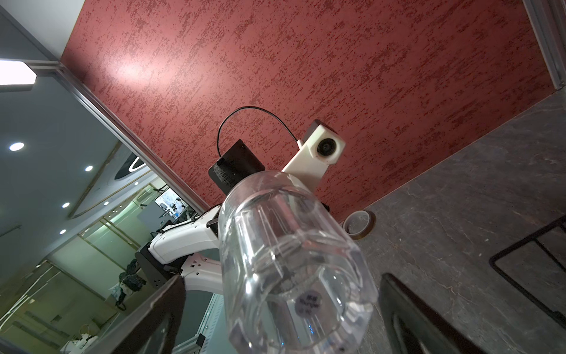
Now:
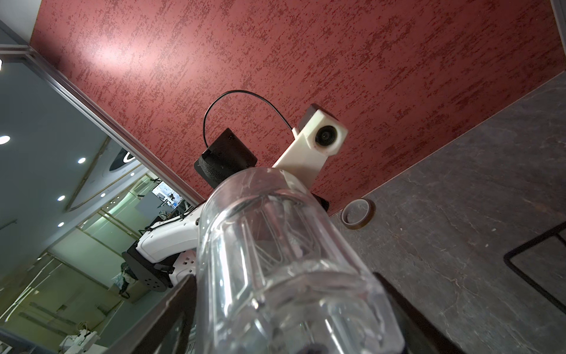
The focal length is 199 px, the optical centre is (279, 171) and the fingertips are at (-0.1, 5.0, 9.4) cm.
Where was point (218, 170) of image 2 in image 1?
[230, 176]
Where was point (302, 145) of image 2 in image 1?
[305, 155]
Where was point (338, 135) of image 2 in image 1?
[337, 147]
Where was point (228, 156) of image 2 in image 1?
[239, 164]
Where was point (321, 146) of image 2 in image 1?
[322, 156]
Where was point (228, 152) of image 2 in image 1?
[239, 160]
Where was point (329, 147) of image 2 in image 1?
[329, 156]
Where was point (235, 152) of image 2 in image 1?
[245, 161]
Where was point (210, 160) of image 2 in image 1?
[224, 166]
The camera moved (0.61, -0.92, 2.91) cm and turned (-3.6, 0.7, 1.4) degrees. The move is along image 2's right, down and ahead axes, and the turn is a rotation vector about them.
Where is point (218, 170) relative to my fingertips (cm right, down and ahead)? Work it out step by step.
Same point in image 1: (230, 176)
Lens distortion: small
Corrected for the turn = (230, 176) rotated by (3.6, -0.7, -1.4) degrees = (227, 165)
Disparity in x = 227 − 218 = 9 px, too small to triangulate
Estimated depth ≈ 25.7 cm
Right of the camera = (x − centre x) × depth ÷ focal length = (218 − 279) × 25.7 ÷ 199 = -7.9 cm
Down from the camera = (y − centre y) × depth ÷ focal length = (170 − 171) × 25.7 ÷ 199 = -0.1 cm
From the fingertips = (right, down, depth) − fingertips = (-7.9, -0.1, 25.7) − (-0.1, 5.0, 9.4) = (-7.8, -5.1, 16.3) cm
Is that point where the fingertips would close? no
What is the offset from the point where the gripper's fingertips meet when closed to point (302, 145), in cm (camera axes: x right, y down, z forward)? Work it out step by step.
Same point in image 1: (305, 155)
Lens distortion: small
Corrected for the turn = (305, 155) rotated by (3.6, -0.7, -1.4) degrees = (302, 142)
Disparity in y = 142 − 145 = -3 px, too small to triangulate
Estimated depth ≈ 19.5 cm
Right of the camera ≈ 2.2 cm
Down from the camera ≈ -2.4 cm
From the fingertips = (right, down, depth) − fingertips = (2.2, -2.4, 19.5) − (-0.1, 5.0, 9.4) = (2.3, -7.4, 10.1) cm
Is that point where the fingertips would close? no
